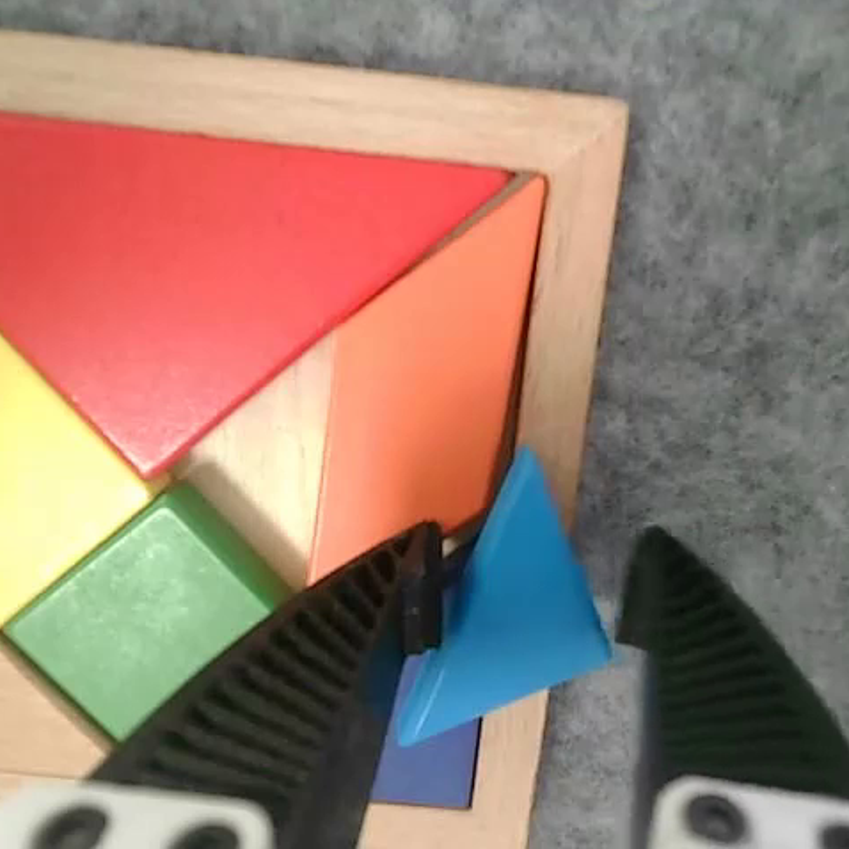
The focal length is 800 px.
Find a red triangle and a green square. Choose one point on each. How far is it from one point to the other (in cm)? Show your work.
Red triangle: pixel (208, 263), depth ≈ 11.1 cm
Green square: pixel (144, 626), depth ≈ 12.3 cm
Offset across the image ≈ 5.5 cm
Depth offset = 12.3 - 11.1 = 1.2 cm
Total distance = sqrt(offset across the image^2 + depth offset^2) = sqrt(5.5^2 + 1.2^2) = 5.6 cm
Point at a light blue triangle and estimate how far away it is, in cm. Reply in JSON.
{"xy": [517, 603], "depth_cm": 11.1}
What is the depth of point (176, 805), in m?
0.073
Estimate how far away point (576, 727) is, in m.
0.137
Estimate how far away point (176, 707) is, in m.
0.087
